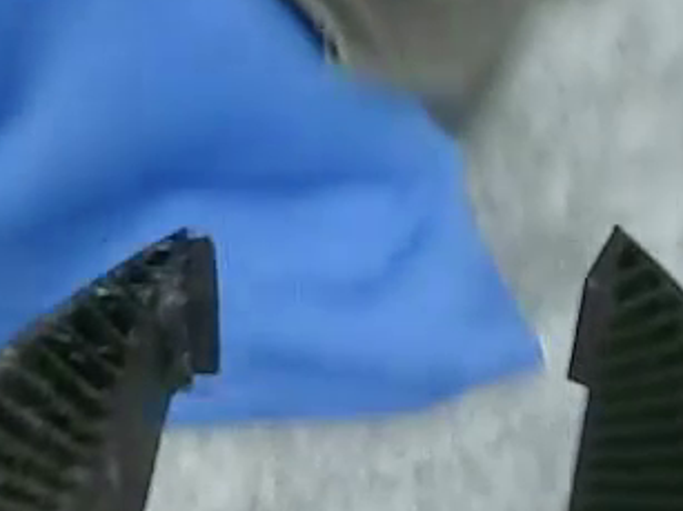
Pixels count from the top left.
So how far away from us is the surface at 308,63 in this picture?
18cm
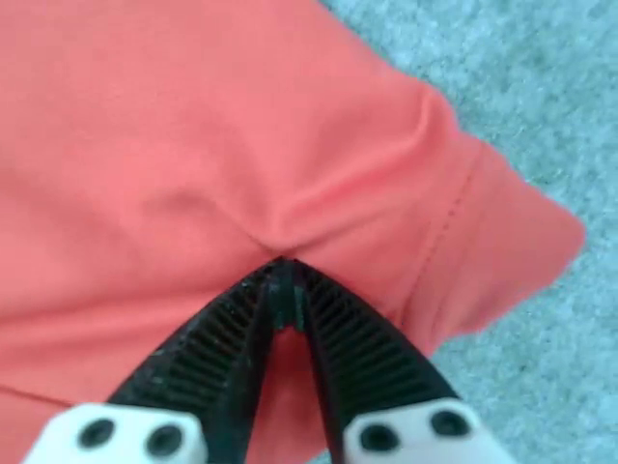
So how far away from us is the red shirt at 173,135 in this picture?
11cm
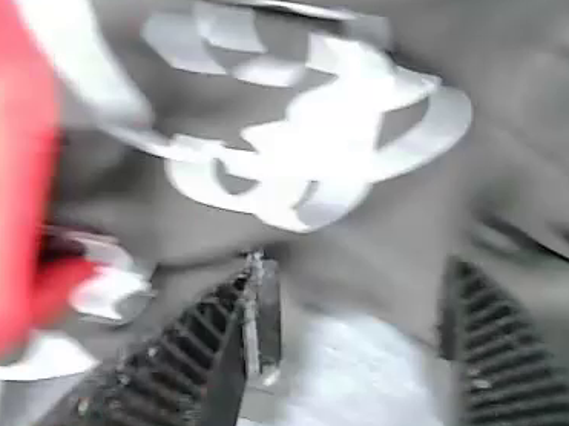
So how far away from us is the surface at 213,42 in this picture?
22cm
